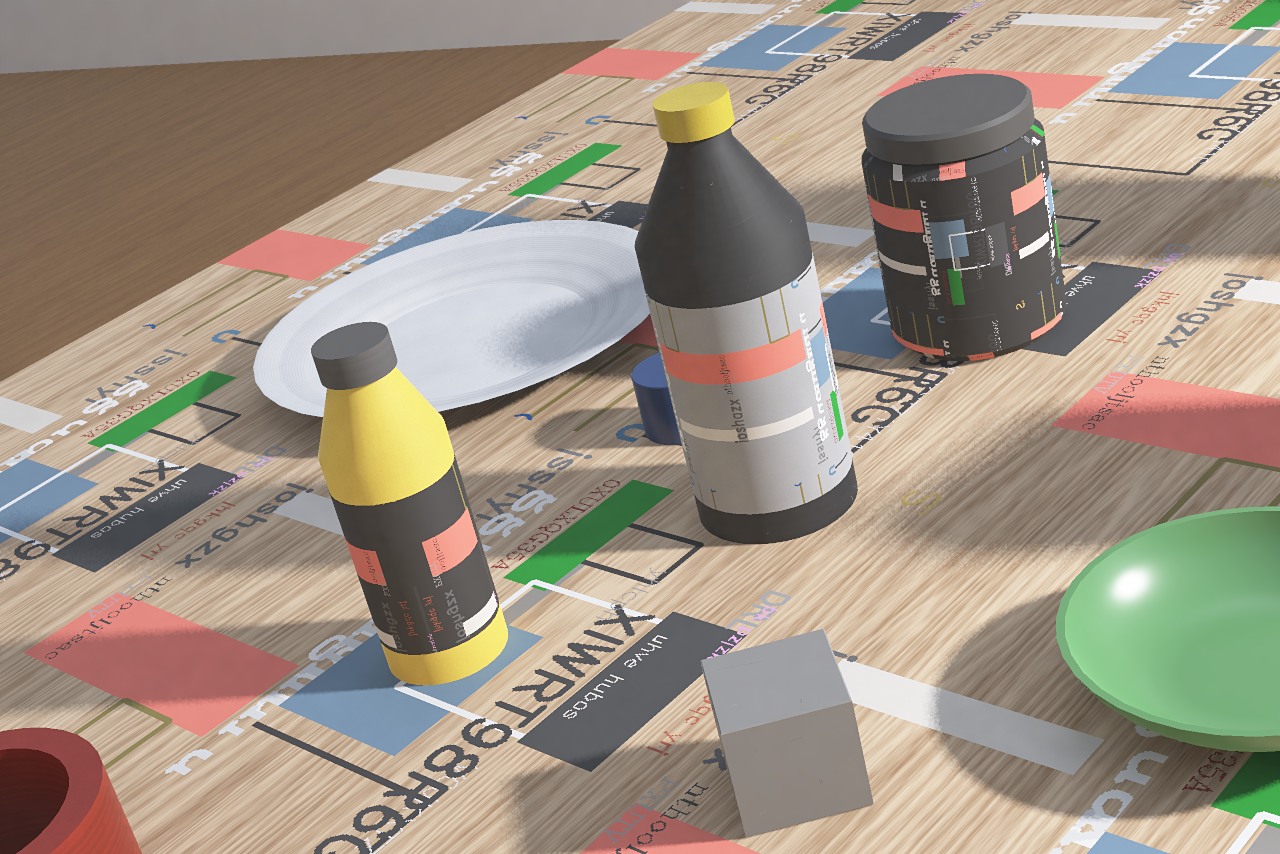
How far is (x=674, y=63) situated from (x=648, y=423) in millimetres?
567

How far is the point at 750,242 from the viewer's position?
2.489 feet

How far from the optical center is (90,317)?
3.033 m

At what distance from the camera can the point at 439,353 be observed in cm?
105.1

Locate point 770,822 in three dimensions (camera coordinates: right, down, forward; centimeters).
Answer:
(4.4, 13.2, 65.6)

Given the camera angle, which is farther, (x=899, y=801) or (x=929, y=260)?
(x=929, y=260)

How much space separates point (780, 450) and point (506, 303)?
13.01 inches

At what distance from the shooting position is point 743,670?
0.666 meters

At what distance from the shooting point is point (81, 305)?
3089mm

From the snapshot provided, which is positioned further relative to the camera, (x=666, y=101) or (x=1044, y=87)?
(x=1044, y=87)

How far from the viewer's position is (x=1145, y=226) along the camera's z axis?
1.006 metres

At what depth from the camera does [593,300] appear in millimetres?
1064

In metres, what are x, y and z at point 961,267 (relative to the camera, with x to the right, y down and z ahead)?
(0.146, -0.072, 0.891)

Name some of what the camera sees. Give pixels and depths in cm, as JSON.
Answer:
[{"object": "plate", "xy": [472, 312], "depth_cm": 108.9}]

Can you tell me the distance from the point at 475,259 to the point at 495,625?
392 millimetres

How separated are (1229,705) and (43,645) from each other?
0.513 m

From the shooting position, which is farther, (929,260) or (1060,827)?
(929,260)

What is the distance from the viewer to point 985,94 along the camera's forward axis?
0.896m
